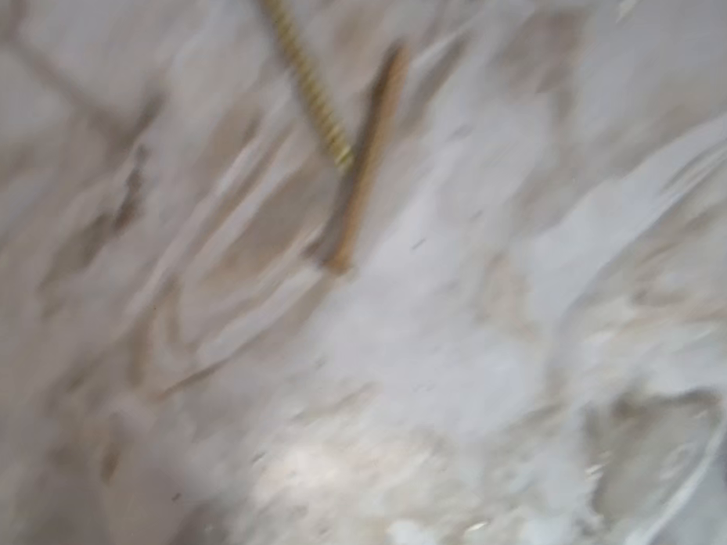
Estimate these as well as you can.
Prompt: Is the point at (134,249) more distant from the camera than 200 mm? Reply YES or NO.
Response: NO

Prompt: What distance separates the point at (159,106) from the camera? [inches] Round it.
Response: around 4 in

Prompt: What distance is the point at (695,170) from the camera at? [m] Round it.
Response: around 0.13 m

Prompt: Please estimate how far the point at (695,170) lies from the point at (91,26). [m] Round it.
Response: around 0.12 m

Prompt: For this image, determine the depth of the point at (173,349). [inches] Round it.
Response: around 4 in

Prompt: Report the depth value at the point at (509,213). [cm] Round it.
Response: around 12 cm

